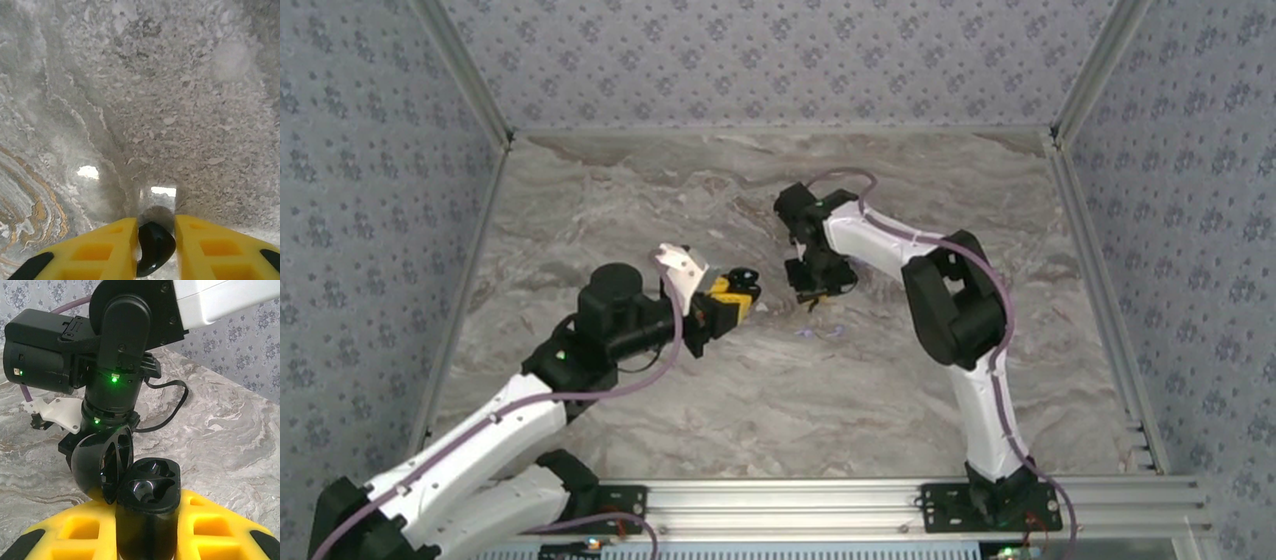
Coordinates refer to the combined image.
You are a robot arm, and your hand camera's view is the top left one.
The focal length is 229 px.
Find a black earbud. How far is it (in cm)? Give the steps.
Pixel: (154, 248)
Edges: (141, 248), (174, 250)
Span in pixels = √((174 − 141)² + (250 − 248)²) = 33 px
Real span ≈ 1.4 cm
Depth = focal length × real span ÷ span in pixels = 229 × 1.4 ÷ 33 = 9.7 cm
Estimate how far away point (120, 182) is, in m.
0.090
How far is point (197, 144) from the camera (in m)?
0.082
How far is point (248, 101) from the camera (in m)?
0.075
